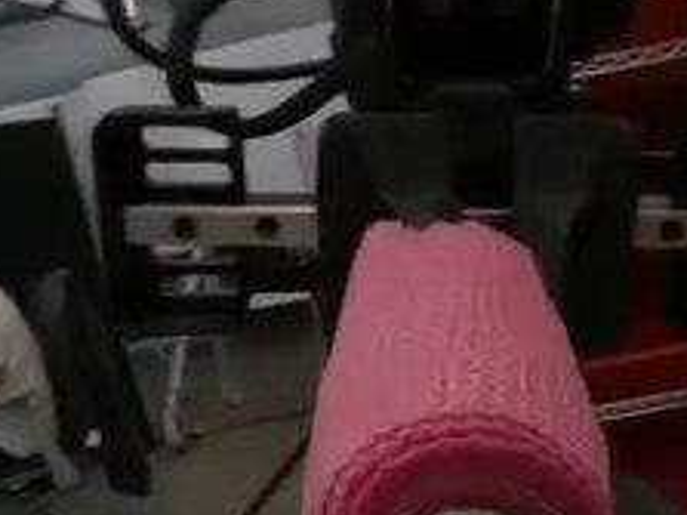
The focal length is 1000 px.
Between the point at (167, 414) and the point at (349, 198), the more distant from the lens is the point at (167, 414).
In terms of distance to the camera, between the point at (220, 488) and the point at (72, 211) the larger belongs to the point at (72, 211).
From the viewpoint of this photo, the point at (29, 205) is 4.71 meters away.
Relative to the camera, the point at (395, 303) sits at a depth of 0.12 meters.
